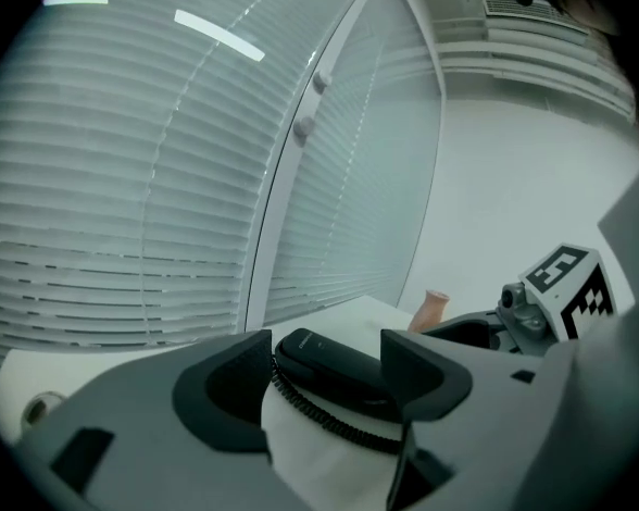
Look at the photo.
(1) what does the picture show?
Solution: A fisheye view past two grey and black gripper fingers toward a white table with a black handset and a pinkish-brown vase-like object, with window blinds and a white wall behind.
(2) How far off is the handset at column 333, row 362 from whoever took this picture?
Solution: 15.1cm
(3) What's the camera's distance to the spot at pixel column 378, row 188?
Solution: 47.4cm
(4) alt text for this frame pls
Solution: Wrist camera view of gripper jaws in front of a black object with a coiled cord on a white table by closed blinds.
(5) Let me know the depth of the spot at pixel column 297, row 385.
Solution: 15.2cm
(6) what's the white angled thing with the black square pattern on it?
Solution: It's a block carrying black-and-white fiducial-style markers.
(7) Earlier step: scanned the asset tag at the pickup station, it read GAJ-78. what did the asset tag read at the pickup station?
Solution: The asset tag read GAJ-78.
